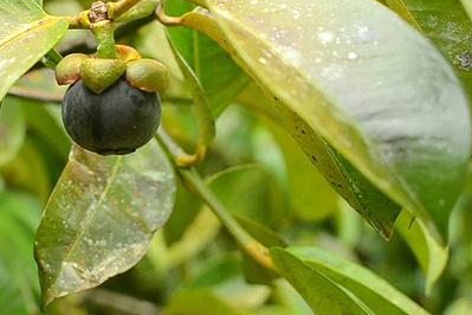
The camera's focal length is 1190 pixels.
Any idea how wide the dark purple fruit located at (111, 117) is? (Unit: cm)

5.6cm.

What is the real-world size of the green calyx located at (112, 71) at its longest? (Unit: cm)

6.4cm.

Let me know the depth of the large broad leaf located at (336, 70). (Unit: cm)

56.6cm.

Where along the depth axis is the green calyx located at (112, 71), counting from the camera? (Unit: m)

0.674m.

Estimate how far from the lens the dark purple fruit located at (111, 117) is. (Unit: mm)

678mm.

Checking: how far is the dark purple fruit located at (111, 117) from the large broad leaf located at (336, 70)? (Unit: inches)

6.1in.

